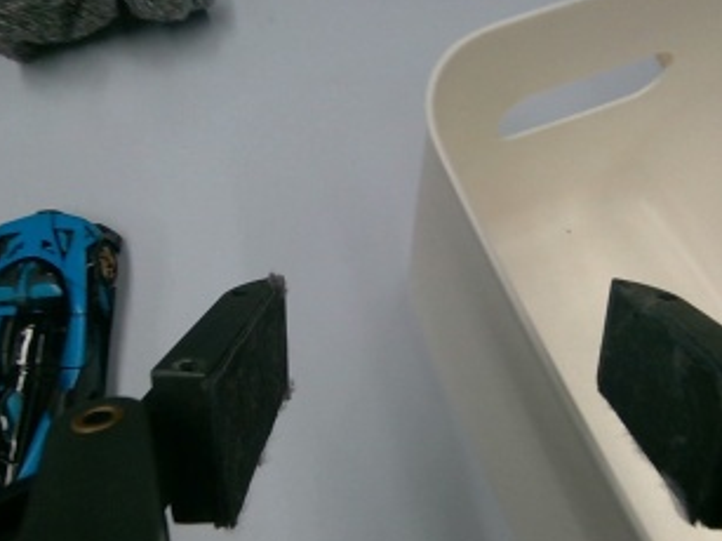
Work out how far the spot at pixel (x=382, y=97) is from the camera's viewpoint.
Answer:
31.9 centimeters
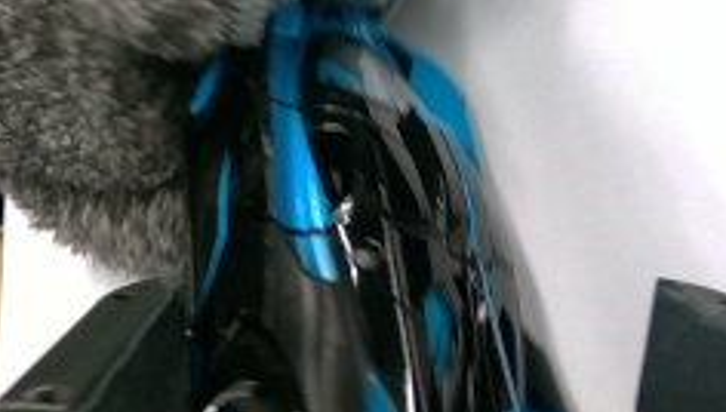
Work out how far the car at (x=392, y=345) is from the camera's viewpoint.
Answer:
8.1 centimeters
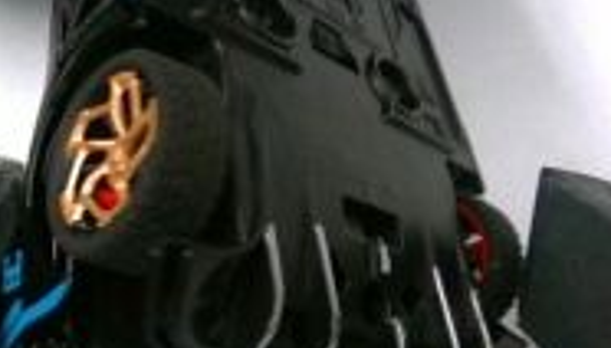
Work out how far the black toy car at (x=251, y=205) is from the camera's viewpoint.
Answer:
6.3 centimeters
